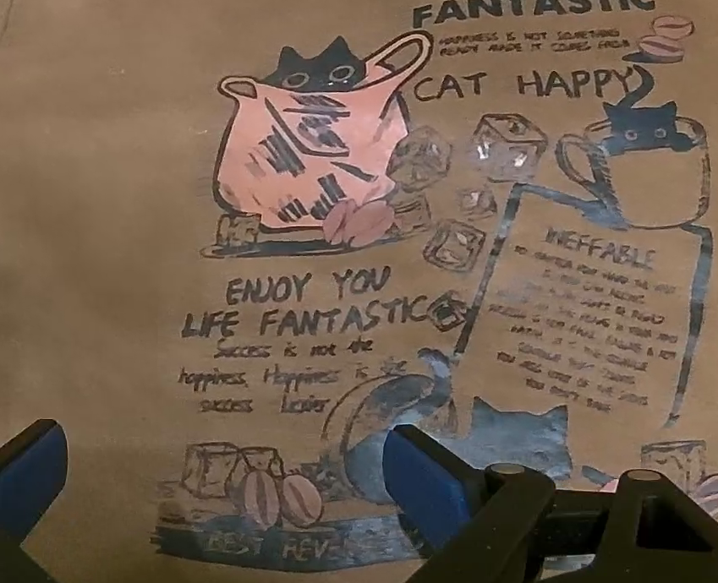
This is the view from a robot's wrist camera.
**Question:** Depth reading at pixel <644, 169>? Reply in plain English.
**Answer:** Along the camera's viewing axis, pixel <644, 169> is 228 mm out.

**Question:** Depth reading at pixel <102, 246>? Reply in plain English.
**Answer:** Along the camera's viewing axis, pixel <102, 246> is 261 mm out.

**Question:** Depth reading at pixel <172, 68>? Reply in plain English.
**Answer:** Along the camera's viewing axis, pixel <172, 68> is 289 mm out.

**Question:** Depth reading at pixel <712, 62>? Reply in plain English.
**Answer:** Along the camera's viewing axis, pixel <712, 62> is 237 mm out.

**Question:** Depth reading at pixel <391, 349>? Reply in plain English.
**Answer:** Along the camera's viewing axis, pixel <391, 349> is 223 mm out.

**Question:** Depth reading at pixel <61, 41>? Reply in plain English.
**Answer:** Along the camera's viewing axis, pixel <61, 41> is 311 mm out.

